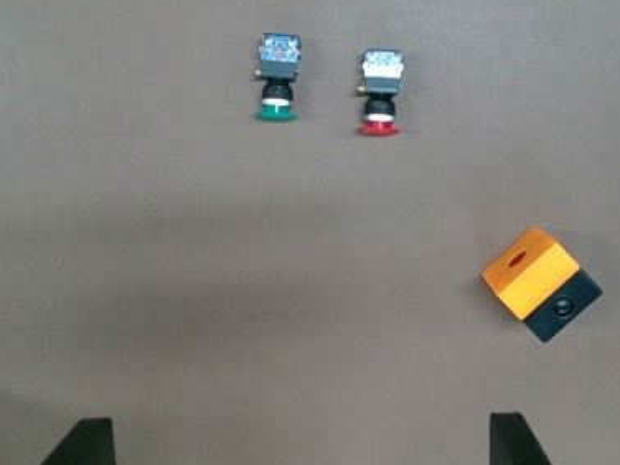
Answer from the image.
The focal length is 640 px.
point x=231, y=356 distance to camera (cm) = 67.9
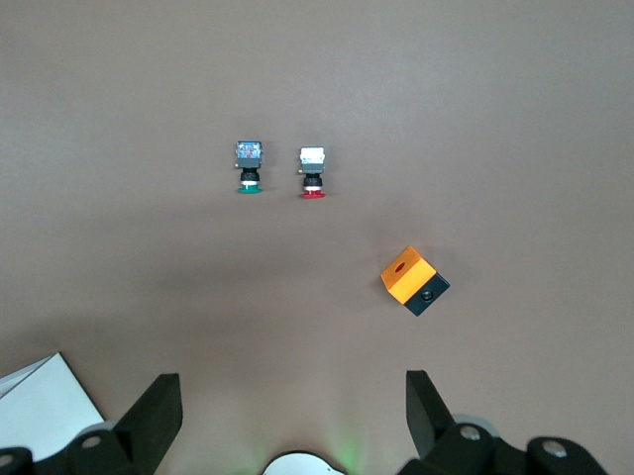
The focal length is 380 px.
point x=606, y=276 distance to camera (cm) = 65.8
